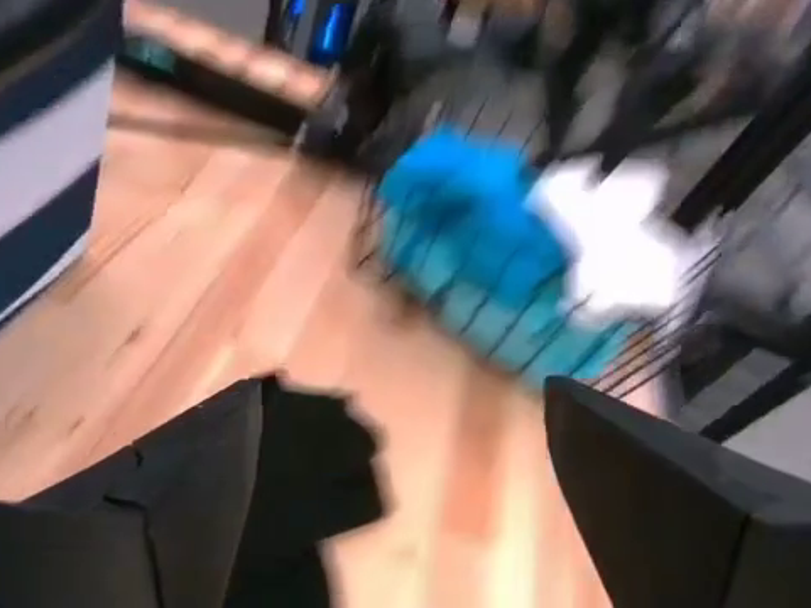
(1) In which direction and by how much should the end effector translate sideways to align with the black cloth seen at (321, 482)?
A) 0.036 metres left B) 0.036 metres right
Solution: A
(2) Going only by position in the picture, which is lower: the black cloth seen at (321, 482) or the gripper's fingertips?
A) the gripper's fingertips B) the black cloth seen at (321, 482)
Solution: B
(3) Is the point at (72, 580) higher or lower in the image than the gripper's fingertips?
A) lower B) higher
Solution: A
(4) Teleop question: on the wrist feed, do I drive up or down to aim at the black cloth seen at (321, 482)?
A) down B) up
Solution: A
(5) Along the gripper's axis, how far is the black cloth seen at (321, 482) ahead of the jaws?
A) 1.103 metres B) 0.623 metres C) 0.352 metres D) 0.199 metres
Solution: D
